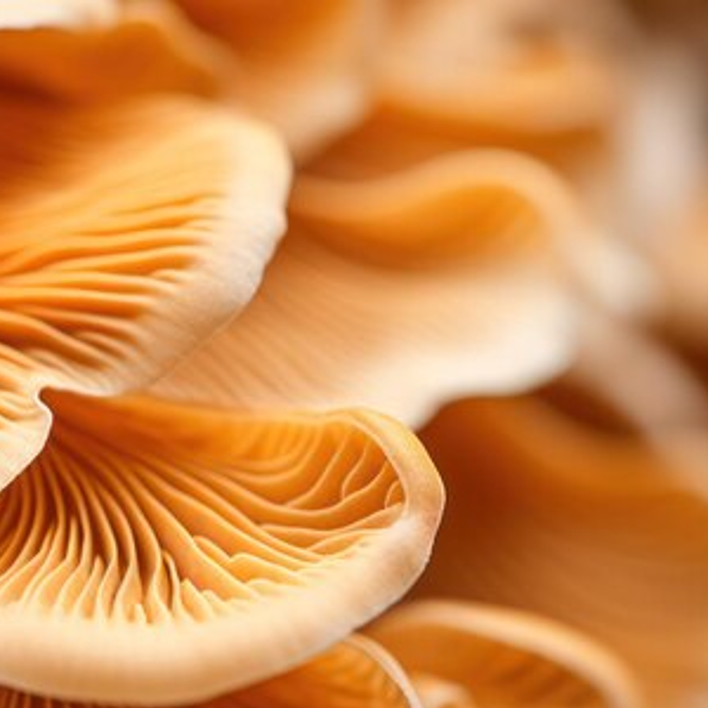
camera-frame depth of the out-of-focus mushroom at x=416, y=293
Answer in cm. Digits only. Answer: 21.9
